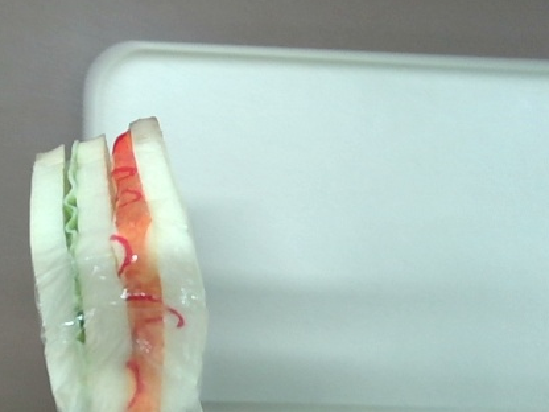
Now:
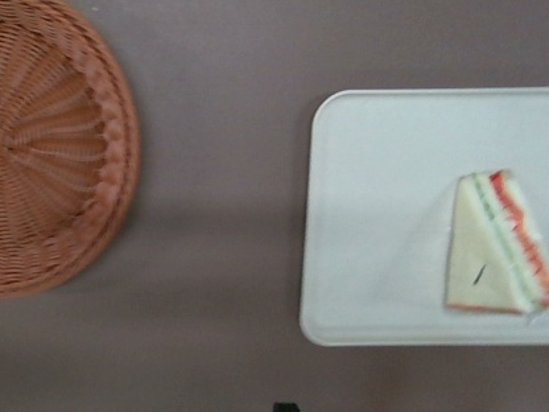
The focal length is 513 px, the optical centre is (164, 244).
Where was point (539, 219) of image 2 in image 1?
[424, 254]
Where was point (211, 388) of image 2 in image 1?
out of view
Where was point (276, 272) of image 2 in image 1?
hidden
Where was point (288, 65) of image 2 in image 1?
[54, 9]
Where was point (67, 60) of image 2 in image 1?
out of view
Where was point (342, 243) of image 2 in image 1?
hidden
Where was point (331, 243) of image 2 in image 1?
hidden
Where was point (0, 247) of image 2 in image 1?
out of view
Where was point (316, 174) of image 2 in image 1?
hidden
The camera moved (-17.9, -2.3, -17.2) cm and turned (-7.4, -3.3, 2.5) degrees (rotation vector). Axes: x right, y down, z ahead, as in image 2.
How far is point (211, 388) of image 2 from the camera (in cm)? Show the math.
Same point in image 1: out of view, so can't triangulate
Estimated depth ≈ 58.4 cm
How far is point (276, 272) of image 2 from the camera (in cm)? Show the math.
Same point in image 1: hidden, so can't triangulate
Estimated depth ≈ 54.4 cm
